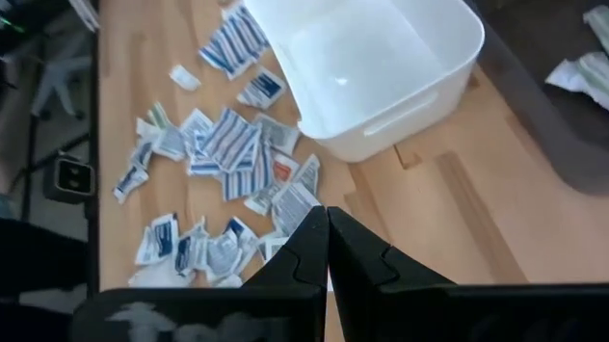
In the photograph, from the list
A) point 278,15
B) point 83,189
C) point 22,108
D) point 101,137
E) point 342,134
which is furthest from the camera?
point 22,108

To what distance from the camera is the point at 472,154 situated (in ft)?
0.825

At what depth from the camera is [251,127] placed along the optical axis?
328 mm

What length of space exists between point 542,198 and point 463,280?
0.268 feet

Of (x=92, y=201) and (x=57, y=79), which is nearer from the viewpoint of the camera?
(x=92, y=201)

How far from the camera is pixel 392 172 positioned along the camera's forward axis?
27.2 cm

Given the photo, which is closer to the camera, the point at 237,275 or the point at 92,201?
the point at 237,275

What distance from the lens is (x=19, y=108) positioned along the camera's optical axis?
2.371m

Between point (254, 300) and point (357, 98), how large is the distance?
0.943 feet

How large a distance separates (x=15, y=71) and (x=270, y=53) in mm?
3313

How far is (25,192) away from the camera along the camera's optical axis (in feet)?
6.573

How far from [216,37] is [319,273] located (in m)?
0.412

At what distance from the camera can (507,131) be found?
0.247 metres

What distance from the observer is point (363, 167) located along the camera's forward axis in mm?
284

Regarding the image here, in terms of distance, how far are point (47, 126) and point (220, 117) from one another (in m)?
2.458

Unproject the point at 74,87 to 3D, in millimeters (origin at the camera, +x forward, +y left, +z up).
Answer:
(2114, 1573, 574)

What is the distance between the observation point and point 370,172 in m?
0.280

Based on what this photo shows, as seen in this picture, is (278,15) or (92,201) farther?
(92,201)

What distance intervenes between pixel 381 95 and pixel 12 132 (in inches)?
119.42

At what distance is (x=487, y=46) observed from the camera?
0.269m

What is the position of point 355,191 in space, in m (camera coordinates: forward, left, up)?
(0.280, -0.045, -0.018)

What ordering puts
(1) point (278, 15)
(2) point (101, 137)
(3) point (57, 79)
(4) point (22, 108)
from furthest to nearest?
1. (4) point (22, 108)
2. (3) point (57, 79)
3. (2) point (101, 137)
4. (1) point (278, 15)

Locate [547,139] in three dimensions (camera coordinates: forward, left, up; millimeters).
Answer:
(232, -182, 24)
